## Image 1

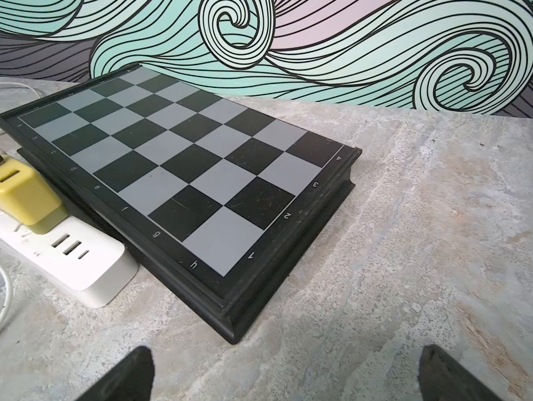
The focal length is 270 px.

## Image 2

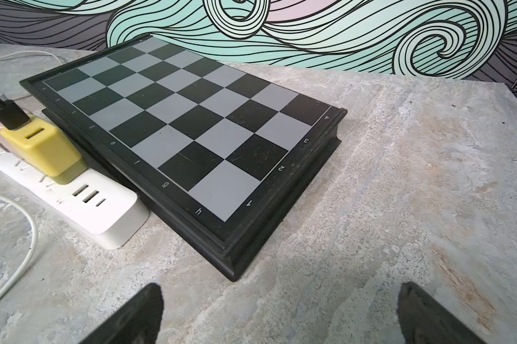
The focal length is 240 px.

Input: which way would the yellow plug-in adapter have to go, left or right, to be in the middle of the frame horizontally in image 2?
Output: Right
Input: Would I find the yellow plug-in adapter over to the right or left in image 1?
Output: Left
